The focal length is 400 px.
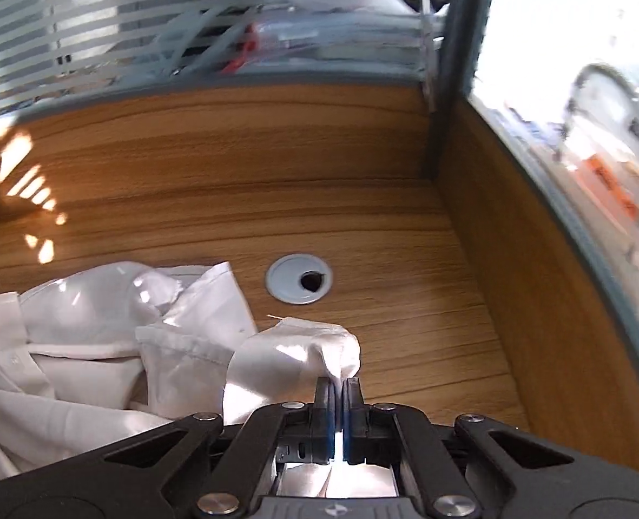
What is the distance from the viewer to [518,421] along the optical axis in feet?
0.90

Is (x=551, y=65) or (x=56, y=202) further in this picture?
(x=56, y=202)

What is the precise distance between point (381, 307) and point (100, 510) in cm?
31.6

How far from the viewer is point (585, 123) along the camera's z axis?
223mm

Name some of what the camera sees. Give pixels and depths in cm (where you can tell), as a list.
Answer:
- grey cable grommet (300, 277)
- crumpled shirt (77, 360): 28.1 cm
- wooden desk (239, 186): 46.9 cm

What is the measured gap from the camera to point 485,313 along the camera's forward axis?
34.9cm

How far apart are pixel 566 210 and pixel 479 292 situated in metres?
0.14

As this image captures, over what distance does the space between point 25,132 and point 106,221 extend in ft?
0.52

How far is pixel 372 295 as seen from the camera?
1.183ft

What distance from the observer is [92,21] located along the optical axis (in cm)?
31.2

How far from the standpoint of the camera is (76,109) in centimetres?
37.0

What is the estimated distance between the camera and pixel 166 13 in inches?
12.88

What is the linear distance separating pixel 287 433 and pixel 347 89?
0.38 meters

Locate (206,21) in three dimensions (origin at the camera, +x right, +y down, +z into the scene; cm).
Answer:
(-11.3, -23.9, 34.3)

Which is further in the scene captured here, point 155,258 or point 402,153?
point 402,153

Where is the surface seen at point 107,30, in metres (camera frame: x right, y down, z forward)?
(-0.215, -0.237, 0.323)

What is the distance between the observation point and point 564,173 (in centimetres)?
24.9

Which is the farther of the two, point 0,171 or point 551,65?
point 0,171
